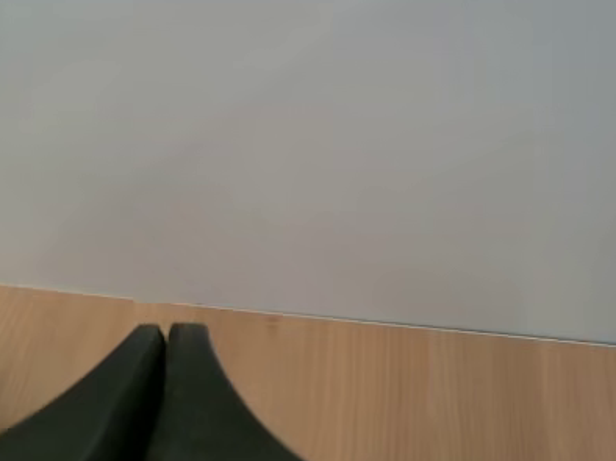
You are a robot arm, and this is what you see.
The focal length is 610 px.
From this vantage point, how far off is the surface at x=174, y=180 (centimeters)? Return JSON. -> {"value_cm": 41.7}
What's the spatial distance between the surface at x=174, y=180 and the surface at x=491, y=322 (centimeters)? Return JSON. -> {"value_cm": 27.8}
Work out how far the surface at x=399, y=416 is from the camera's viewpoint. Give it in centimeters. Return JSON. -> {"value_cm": 48.8}
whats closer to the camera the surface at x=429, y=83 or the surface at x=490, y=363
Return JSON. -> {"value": "surface at x=429, y=83"}
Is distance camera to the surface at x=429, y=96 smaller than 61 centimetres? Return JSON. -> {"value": true}
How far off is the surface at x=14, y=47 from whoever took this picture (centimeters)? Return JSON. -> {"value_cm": 33.5}
